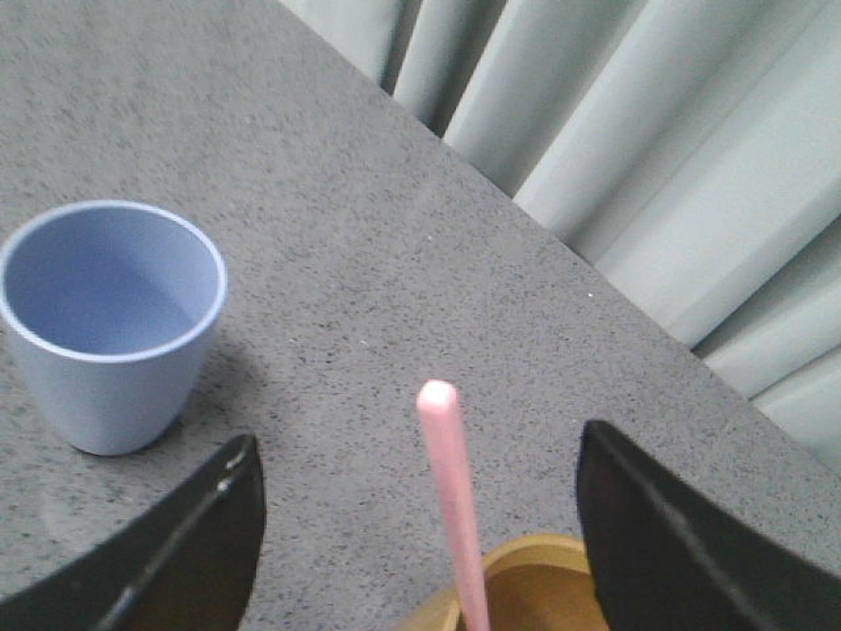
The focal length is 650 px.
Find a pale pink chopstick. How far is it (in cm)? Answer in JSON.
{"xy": [439, 410], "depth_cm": 12.8}
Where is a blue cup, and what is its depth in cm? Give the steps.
Position in the image: (114, 285)
Edges: (113, 201), (113, 454)
Apparent size = 454 − 201 = 253 px
True size ≈ 11.4 cm
Distance from the camera = focal length × true size ÷ apparent size = 650 × 11.4 ÷ 253 = 29.3 cm
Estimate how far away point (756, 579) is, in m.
0.067
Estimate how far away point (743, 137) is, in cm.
42.9
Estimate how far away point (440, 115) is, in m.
0.586
